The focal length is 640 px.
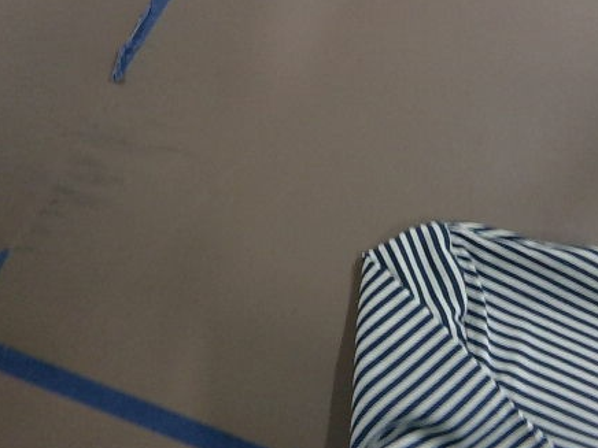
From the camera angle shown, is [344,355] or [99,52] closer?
[344,355]

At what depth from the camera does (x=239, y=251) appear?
31.6 cm

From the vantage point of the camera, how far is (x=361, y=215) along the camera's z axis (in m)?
0.337

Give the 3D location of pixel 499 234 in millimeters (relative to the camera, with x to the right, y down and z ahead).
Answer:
(109, 6, 345)

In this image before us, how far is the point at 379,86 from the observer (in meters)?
0.376

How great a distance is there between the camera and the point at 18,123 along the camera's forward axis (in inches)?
12.61

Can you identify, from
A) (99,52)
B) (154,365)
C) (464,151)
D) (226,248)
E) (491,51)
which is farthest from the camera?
(491,51)

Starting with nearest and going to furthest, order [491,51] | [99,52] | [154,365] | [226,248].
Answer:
1. [154,365]
2. [226,248]
3. [99,52]
4. [491,51]

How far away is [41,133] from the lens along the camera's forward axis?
1.053 ft

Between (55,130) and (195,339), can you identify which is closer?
(195,339)

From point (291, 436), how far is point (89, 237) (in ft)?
0.426

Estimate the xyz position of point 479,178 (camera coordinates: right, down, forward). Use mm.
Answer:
(104, -26, 363)

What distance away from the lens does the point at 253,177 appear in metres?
0.335

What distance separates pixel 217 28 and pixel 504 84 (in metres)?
0.182

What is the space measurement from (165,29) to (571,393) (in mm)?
290

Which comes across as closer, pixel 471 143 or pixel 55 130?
pixel 55 130

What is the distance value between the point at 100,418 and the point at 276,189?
136mm

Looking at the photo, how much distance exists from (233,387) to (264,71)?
17.7 centimetres

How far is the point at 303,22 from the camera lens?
0.385 metres

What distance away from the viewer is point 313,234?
328 millimetres

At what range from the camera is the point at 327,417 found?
0.291 meters

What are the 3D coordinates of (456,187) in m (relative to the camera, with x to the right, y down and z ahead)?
(0.089, -0.021, 0.357)

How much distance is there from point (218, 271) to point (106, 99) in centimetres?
11.2
